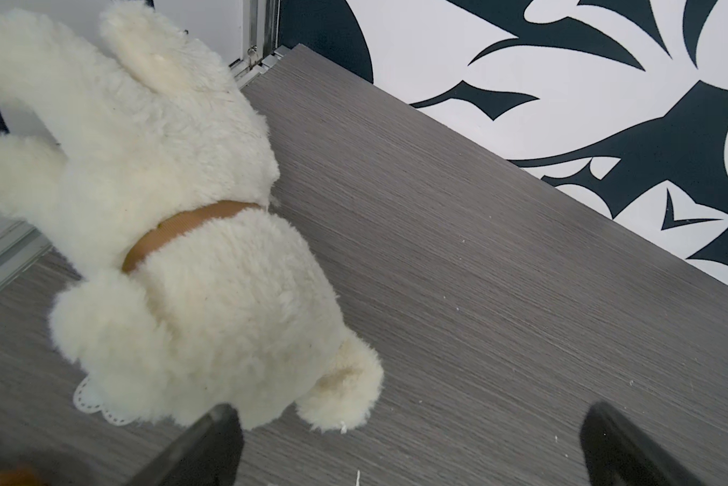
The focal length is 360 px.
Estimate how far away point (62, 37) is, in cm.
18.3
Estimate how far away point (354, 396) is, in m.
0.236
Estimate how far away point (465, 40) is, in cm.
42.8
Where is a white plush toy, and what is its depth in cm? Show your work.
Pixel: (196, 330)
Opposite edges: (17, 10), (278, 415)
Apparent size = √((278 − 17)² + (415 − 10)²) = 482 px
Real size ≈ 22.8 cm
Depth = focal length × real size / apparent size = 360 × 22.8 / 482 = 17.0 cm
